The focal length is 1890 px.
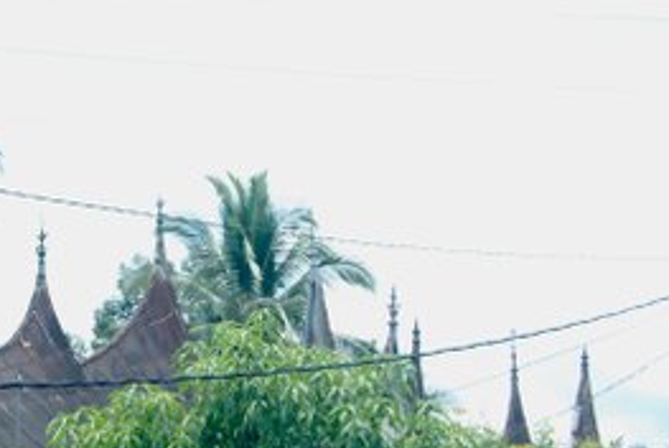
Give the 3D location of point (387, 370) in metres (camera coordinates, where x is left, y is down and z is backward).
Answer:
(-0.49, 1.34, -17.50)

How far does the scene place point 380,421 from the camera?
15.7m

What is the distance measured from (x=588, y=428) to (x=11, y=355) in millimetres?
19998

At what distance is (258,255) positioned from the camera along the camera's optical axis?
4373 centimetres

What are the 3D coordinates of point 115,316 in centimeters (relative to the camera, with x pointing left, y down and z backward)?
(660, 280, -5697)

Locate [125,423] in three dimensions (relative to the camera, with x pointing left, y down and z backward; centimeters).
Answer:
(173, 166, -1563)

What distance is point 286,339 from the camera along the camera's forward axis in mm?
16511

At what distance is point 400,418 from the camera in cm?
1585

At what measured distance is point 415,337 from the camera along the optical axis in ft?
130

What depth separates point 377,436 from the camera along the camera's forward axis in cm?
1544

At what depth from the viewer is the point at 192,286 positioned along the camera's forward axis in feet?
149

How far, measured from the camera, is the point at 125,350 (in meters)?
30.1

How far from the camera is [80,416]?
55.4ft
